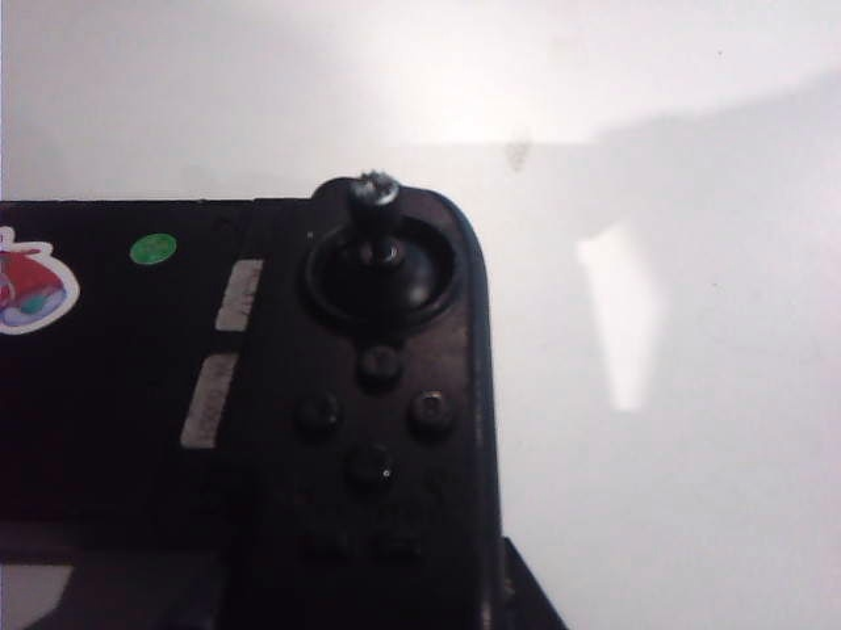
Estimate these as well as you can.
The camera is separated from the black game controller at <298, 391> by 9.2 cm.
